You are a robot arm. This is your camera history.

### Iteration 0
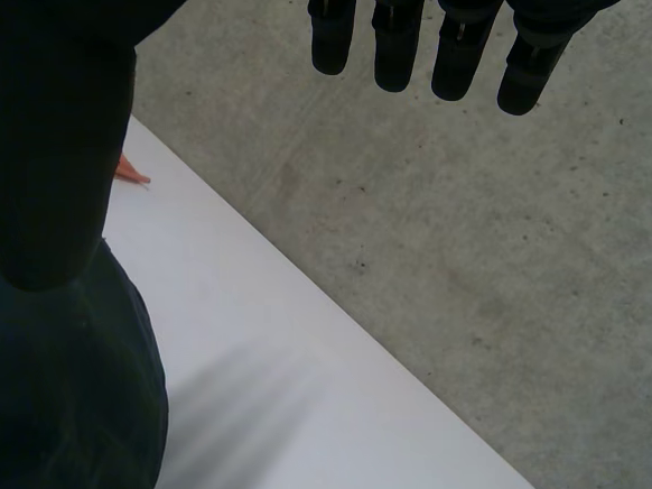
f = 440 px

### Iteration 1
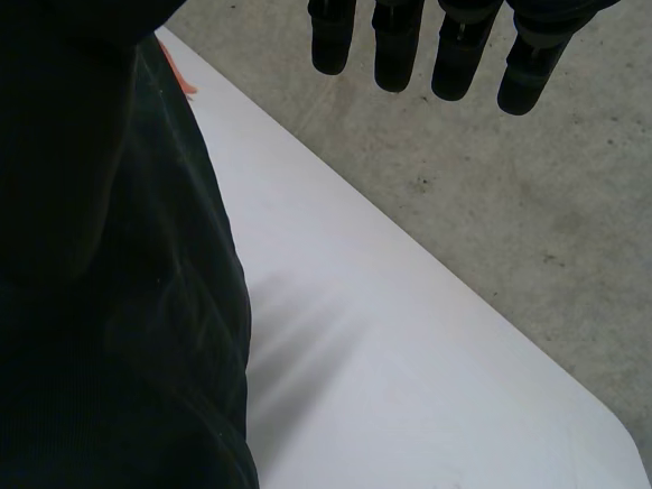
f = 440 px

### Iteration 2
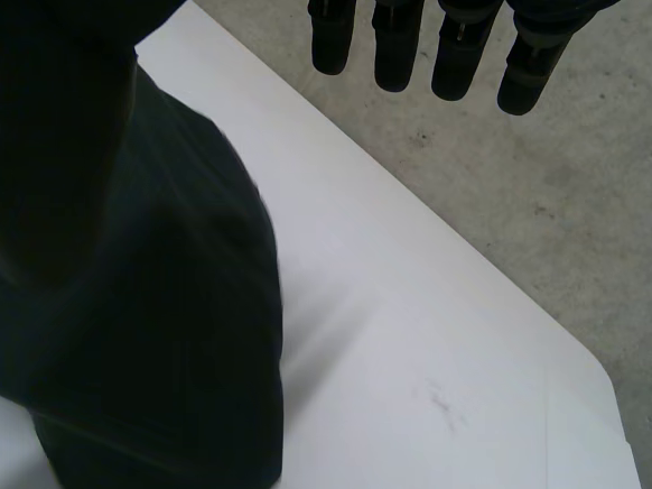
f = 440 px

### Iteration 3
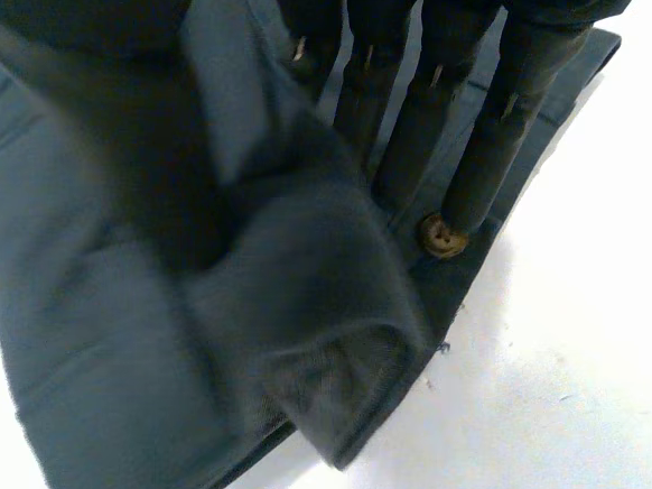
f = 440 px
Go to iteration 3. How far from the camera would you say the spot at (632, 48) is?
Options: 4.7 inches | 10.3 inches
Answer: 10.3 inches
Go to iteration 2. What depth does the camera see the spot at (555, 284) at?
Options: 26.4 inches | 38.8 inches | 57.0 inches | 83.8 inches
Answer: 26.4 inches
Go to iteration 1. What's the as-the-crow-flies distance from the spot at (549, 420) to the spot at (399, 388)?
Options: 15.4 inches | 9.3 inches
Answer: 9.3 inches
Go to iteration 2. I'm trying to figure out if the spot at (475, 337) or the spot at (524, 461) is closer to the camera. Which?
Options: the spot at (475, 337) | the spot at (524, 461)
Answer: the spot at (524, 461)
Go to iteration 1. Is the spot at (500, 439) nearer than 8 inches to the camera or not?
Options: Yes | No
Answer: No
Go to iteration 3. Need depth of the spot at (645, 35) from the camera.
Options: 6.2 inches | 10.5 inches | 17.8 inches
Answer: 10.5 inches
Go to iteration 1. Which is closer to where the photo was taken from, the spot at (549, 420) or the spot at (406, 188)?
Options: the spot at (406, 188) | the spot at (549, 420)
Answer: the spot at (549, 420)
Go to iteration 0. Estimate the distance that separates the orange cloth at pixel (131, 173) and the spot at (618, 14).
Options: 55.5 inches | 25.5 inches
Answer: 25.5 inches
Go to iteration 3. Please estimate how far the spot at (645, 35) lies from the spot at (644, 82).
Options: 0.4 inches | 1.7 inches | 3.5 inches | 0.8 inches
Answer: 1.7 inches
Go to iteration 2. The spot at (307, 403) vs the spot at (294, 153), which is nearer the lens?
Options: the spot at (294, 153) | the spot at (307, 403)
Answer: the spot at (307, 403)
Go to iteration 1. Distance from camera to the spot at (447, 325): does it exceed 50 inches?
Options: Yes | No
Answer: No
